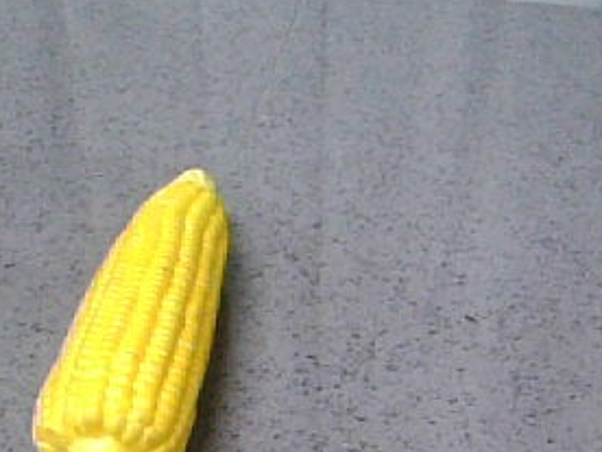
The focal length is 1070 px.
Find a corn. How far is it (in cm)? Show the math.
Position in the image: (140, 337)
Edges: (77, 312), (211, 360)
Apparent size = √((211 − 77)² + (360 − 312)²) = 142 px
Actual size ≈ 4.9 cm
Depth = focal length × actual size / apparent size = 1070 × 4.9 / 142 = 36.9 cm
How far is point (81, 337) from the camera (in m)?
0.360
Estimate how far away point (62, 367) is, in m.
0.350
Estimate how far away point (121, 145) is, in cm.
55.0
